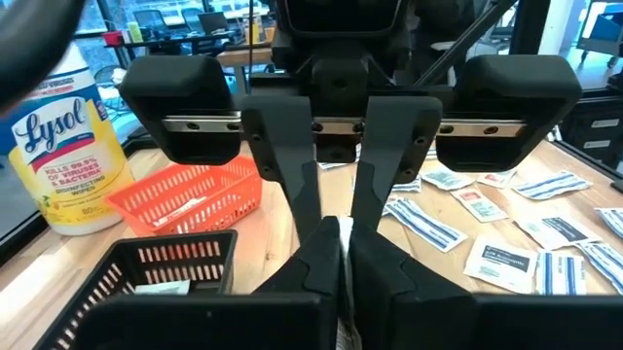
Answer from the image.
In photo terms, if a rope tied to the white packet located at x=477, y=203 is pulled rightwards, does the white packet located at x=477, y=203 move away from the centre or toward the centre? Away from the centre.
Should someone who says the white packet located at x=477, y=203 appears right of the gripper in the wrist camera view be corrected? No.
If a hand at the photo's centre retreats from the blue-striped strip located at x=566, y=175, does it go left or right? Left.
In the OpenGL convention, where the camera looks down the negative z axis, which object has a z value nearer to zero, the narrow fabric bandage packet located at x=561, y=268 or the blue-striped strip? The narrow fabric bandage packet.
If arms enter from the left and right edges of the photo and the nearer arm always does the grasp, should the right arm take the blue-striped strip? Yes.
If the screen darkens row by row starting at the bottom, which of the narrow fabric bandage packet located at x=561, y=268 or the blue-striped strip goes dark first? The narrow fabric bandage packet.
